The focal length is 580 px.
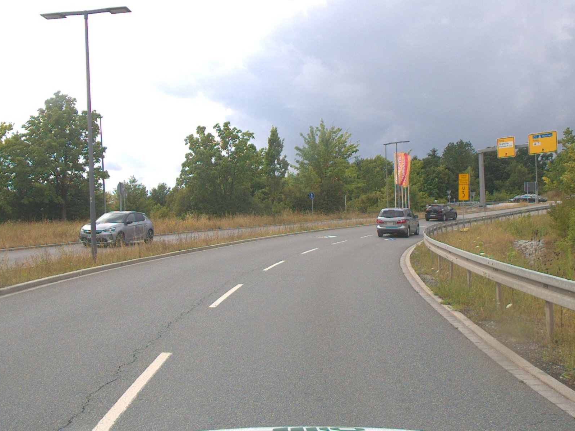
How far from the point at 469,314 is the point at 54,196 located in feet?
131

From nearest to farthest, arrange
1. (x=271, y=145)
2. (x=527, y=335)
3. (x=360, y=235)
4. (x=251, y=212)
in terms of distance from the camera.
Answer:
(x=527, y=335) < (x=360, y=235) < (x=271, y=145) < (x=251, y=212)

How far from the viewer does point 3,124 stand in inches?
1724

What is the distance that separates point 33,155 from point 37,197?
303cm

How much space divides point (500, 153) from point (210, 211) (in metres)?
33.4

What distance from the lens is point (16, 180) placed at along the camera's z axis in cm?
4357

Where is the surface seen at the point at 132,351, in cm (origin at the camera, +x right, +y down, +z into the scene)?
(-169, 141, 633)

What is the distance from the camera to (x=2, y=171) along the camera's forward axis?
42.3 meters

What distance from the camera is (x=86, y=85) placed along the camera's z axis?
53.8 ft

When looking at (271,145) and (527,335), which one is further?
(271,145)

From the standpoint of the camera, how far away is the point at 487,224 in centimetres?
3768

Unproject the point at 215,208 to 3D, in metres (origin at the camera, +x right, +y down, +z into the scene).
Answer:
(-6.51, -0.57, 52.34)

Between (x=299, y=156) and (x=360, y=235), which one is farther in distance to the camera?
(x=299, y=156)

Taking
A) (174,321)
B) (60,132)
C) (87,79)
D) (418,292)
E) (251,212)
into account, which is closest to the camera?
(174,321)

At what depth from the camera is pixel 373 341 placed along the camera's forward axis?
7035mm

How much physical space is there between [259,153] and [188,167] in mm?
10075

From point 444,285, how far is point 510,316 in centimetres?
275

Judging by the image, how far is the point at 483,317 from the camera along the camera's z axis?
852 centimetres

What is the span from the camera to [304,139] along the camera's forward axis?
2586 inches

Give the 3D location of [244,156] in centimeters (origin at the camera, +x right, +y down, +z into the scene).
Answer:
(-379, -499, 5105)

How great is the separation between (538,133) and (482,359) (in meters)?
60.9

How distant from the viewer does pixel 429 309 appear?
9573 mm
